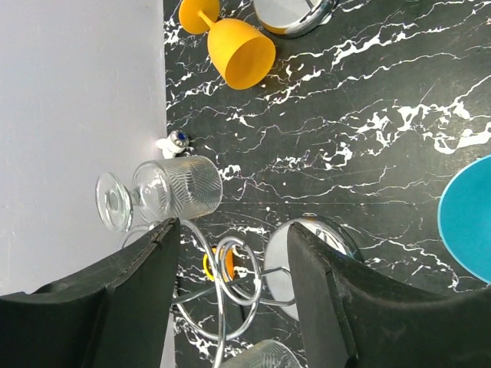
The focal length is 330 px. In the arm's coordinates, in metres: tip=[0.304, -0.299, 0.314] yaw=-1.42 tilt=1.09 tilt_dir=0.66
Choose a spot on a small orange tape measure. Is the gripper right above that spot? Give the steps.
Small orange tape measure: at (228, 256)
Going straight down, the gripper lands at: (415, 205)
Offset right in the picture ≈ -0.292 m
Offset up in the picture ≈ -0.097 m
Picture right, in the arm's axes = (cos(yaw), sin(yaw)) = (cos(-1.42), sin(-1.42)) = (0.150, -0.989)
Picture up, in the arm's axes = (-sin(yaw), cos(yaw)) = (0.989, 0.150)
Move = offset right · picture right + offset up · picture up = -0.292 · (0.150, -0.989) + (-0.097) · (0.989, 0.150) = (-0.140, 0.274) m
Goal = tip + move = (0.304, -0.299) + (-0.140, 0.274) = (0.164, -0.025) m
Length of the move = √((-0.140)² + 0.274²) = 0.308 m
Lined up (within 0.02 m)? 0.308 ≥ 0.02, so no
